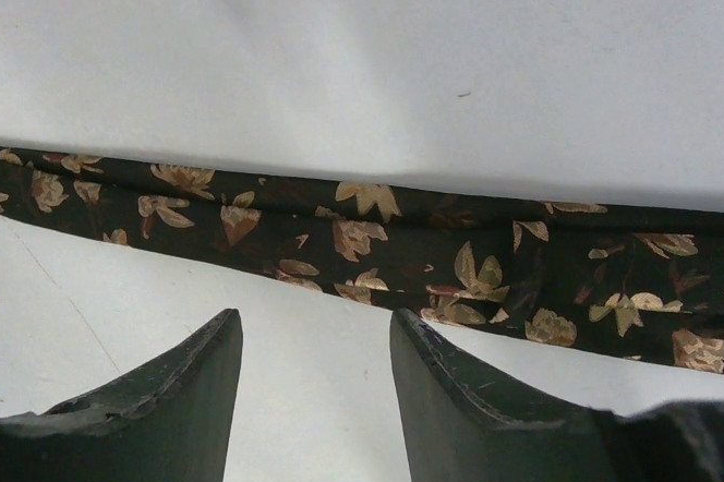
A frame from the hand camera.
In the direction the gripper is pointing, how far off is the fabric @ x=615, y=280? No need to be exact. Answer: Approx. 33 millimetres
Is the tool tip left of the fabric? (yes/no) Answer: Yes
